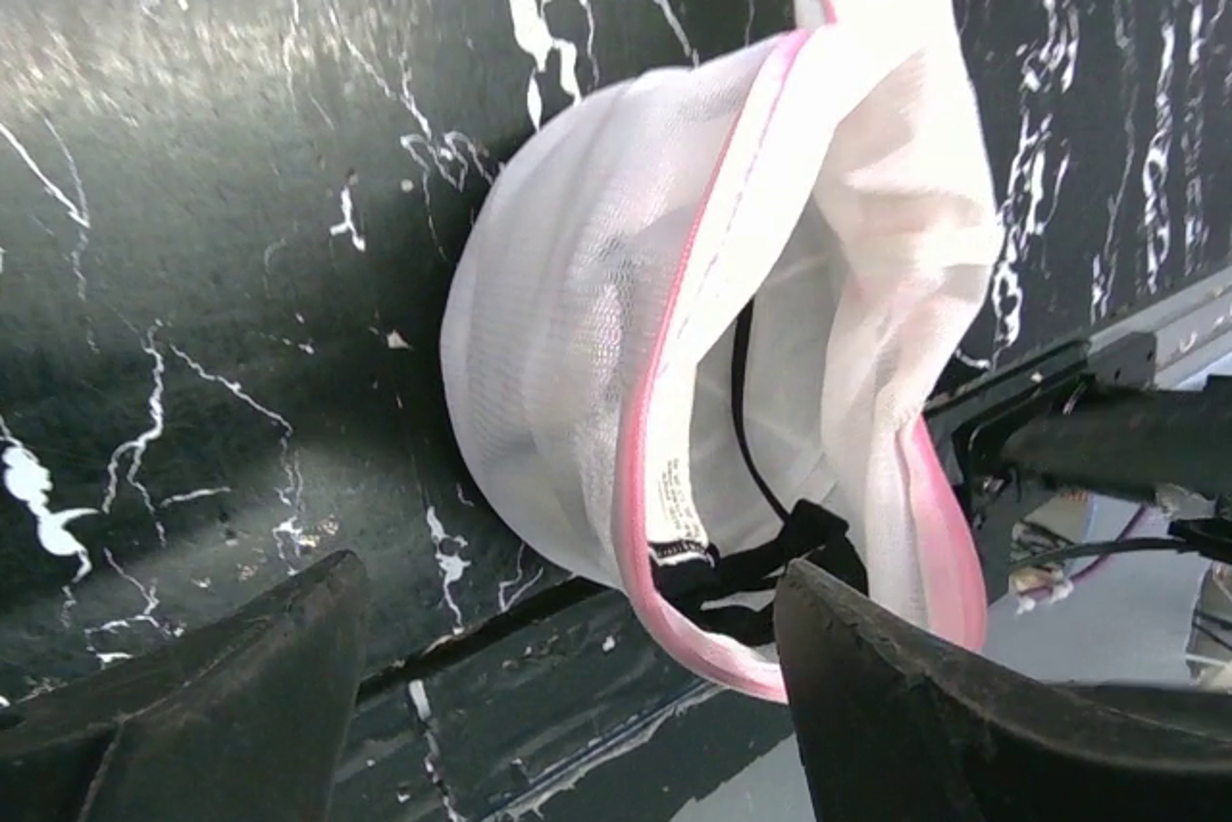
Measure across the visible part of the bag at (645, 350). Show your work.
True size ≈ 14.6 cm
Opposite edges: (441, 350), (951, 350)
Apparent size = 951 − 441 = 510 px
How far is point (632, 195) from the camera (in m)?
0.161
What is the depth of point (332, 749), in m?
0.126
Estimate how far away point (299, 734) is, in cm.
11.2
